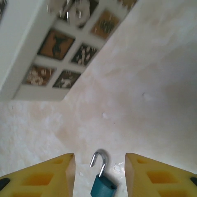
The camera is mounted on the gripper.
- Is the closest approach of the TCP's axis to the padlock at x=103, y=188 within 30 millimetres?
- No.
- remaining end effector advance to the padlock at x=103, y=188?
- 0.038 metres.
